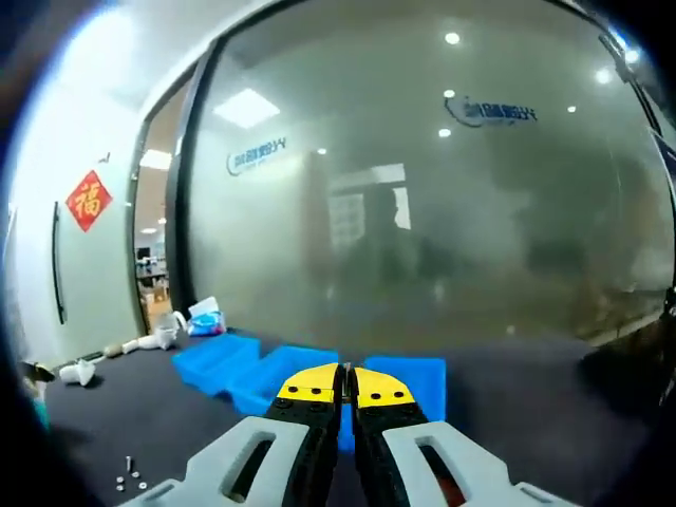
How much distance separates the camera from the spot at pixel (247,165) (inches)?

22.4 in or so.

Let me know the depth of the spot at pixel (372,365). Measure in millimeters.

It's roughly 316 mm from the lens.

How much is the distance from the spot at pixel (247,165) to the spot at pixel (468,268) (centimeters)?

That's roughly 63.6 cm.

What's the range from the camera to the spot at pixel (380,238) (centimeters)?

Estimated at 45.8 cm.

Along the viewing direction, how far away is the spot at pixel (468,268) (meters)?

Depth: 0.402 m.

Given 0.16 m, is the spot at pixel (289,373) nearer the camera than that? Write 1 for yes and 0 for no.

0

